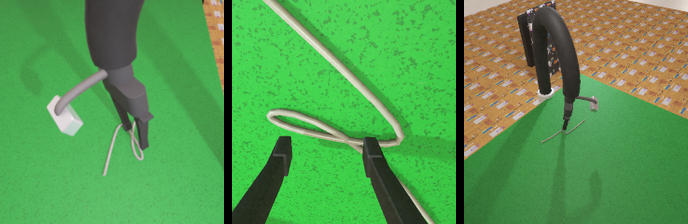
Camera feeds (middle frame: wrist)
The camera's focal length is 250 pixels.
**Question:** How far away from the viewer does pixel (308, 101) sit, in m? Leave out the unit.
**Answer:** 0.166

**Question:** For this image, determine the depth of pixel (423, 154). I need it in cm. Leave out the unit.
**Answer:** 18.8

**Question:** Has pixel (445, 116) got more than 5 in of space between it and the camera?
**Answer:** yes

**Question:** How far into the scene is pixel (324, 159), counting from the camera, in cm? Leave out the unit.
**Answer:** 20.0

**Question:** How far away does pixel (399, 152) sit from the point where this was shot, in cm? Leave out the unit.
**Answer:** 18.8

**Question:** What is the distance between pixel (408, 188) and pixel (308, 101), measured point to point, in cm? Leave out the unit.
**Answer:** 11.5

